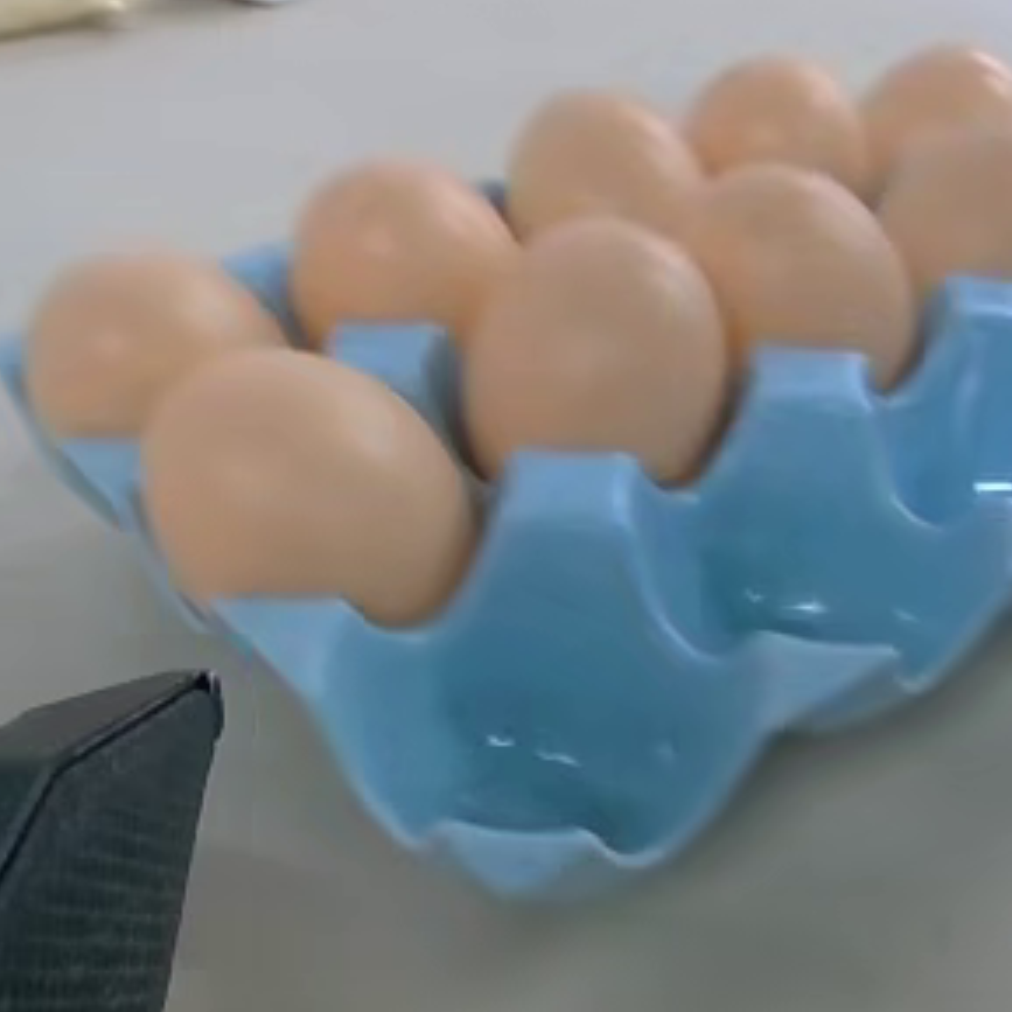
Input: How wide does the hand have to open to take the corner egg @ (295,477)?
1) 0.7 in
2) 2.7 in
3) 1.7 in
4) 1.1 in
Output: 3
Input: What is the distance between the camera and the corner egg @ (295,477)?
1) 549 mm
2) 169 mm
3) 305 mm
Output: 2
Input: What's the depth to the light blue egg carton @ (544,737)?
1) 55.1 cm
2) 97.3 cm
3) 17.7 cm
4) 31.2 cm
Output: 3
